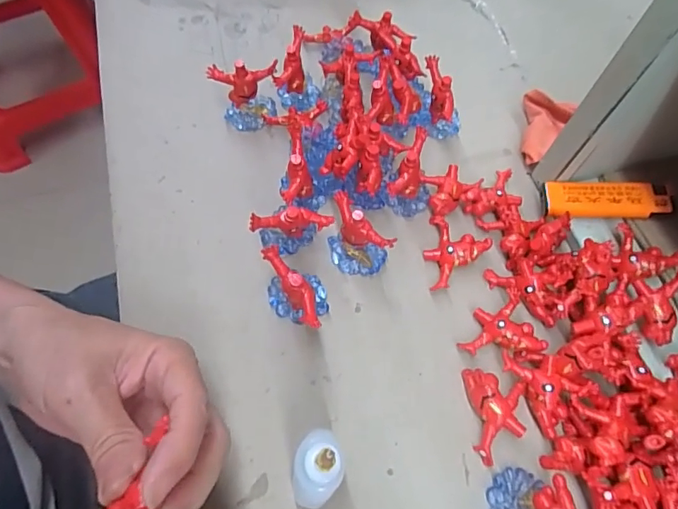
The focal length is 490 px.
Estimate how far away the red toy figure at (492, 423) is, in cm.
27.3
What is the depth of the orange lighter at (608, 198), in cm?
32.5
